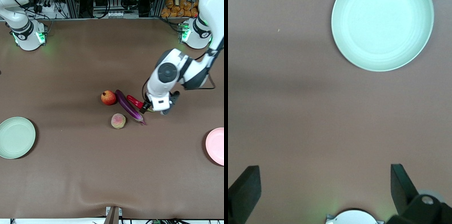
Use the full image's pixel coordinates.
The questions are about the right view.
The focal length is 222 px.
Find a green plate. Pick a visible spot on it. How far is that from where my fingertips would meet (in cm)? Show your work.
Where the fingertips would meet: pixel (325, 168), depth ≈ 16.4 cm
Green plate: pixel (383, 18), depth ≈ 50.5 cm
Ahead = object depth - fingertip depth = 50.5 - 16.4 = 34.1 cm
Right of the fingertips ≈ 10.9 cm
Down from the fingertips ≈ -21.8 cm
Distance = √(ahead² + right² + down²) = √(34.1² + 10.9² + (-21.8)²) = 41.9 cm
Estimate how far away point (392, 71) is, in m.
0.55
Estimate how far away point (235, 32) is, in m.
0.54
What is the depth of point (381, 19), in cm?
50.6
